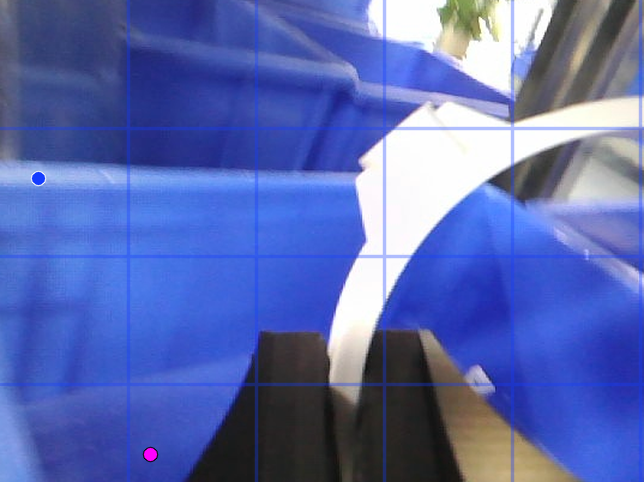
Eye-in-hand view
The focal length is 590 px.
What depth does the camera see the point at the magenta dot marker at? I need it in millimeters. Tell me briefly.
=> 359 mm from the camera.
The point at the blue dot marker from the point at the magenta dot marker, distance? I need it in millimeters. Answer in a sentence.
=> They're about 170 mm apart.
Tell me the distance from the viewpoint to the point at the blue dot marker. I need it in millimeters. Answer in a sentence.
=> It's roughly 300 mm from the lens.
